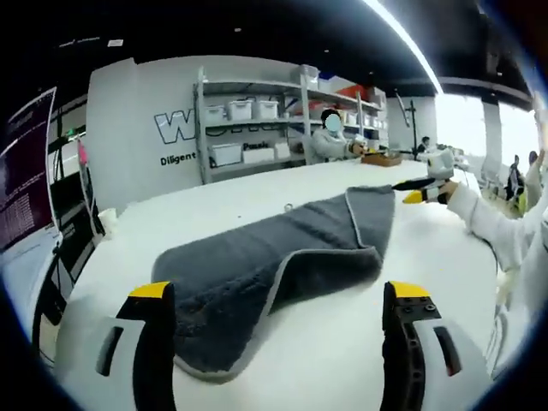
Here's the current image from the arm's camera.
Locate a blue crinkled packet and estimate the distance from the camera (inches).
blue crinkled packet not found
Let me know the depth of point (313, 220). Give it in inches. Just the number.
16.4
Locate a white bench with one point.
(342, 342)
